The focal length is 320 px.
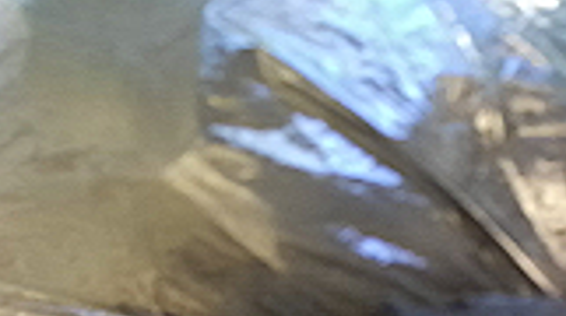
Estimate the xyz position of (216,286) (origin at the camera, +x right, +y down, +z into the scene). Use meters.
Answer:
(-0.050, 0.096, 0.238)

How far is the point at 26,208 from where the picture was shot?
0.754 ft

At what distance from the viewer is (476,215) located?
24.8cm

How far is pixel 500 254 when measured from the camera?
9.82 inches

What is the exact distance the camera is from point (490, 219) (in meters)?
0.25

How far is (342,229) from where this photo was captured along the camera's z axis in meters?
0.24

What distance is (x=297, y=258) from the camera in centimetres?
24.2

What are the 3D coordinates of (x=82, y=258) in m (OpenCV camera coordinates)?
(-0.144, 0.072, 0.232)

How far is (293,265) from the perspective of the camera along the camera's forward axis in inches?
9.53

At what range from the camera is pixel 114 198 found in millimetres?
234

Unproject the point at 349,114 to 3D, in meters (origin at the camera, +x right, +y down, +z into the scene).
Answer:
(0.050, -0.033, 0.239)

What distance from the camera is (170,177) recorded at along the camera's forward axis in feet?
0.78
